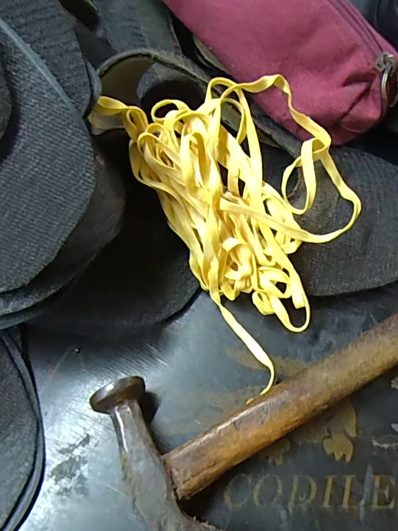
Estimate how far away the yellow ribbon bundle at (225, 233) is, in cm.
21.3
